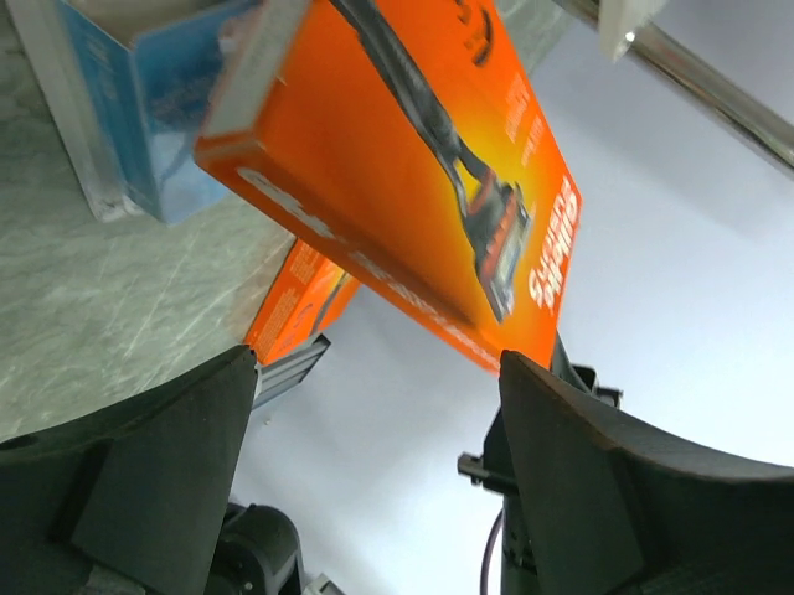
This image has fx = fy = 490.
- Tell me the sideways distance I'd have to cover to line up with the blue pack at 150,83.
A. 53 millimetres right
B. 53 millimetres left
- B
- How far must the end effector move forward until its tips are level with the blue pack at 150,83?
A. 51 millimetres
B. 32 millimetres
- B
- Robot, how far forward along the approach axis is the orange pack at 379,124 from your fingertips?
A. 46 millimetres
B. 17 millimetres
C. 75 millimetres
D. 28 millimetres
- D
